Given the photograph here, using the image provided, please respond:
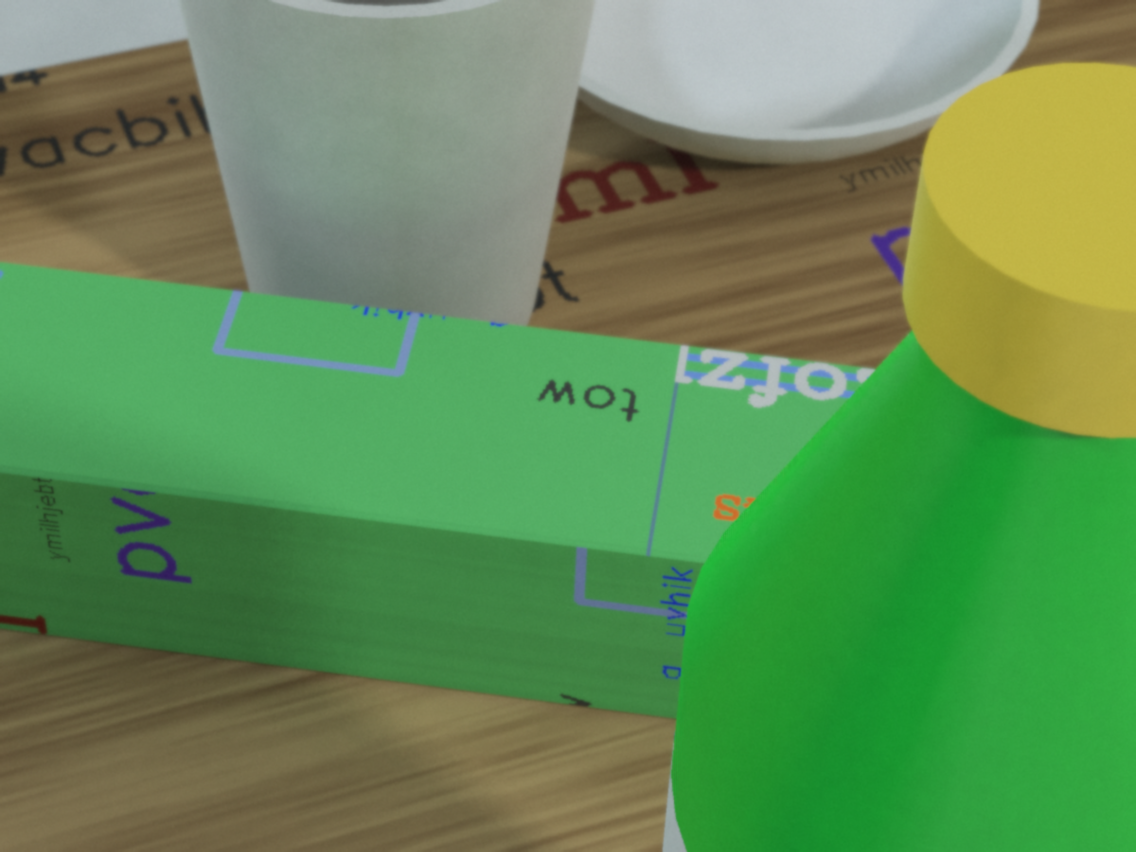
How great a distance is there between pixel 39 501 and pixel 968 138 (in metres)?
0.22

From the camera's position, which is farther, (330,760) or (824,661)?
(330,760)

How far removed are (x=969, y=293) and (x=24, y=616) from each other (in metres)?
0.24

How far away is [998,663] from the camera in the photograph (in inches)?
8.42

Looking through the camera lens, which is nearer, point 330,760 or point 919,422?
point 919,422

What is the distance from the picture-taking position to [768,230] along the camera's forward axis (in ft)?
1.60

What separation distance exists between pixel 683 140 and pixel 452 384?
0.313 feet

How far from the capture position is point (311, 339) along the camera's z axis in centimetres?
40.9

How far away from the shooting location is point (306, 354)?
40.6 centimetres

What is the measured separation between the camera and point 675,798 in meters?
0.25

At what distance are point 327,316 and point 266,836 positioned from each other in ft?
0.27

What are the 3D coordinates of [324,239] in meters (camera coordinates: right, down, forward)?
(-0.040, -0.030, 0.427)

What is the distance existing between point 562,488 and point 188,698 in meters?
0.07

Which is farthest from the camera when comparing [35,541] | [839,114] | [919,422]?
[839,114]

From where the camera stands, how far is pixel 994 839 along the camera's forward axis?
21.9cm

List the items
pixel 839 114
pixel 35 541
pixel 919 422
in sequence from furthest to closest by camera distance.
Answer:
pixel 839 114, pixel 35 541, pixel 919 422

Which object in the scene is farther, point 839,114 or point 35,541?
point 839,114

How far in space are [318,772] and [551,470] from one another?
0.06 metres

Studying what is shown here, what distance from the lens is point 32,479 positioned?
1.271ft

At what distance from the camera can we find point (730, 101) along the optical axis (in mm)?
509

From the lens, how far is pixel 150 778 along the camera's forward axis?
0.39 meters

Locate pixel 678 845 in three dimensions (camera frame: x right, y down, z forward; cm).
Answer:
(1.1, 4.0, 25.3)

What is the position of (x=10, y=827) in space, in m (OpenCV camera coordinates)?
(-0.082, 0.059, 0.387)
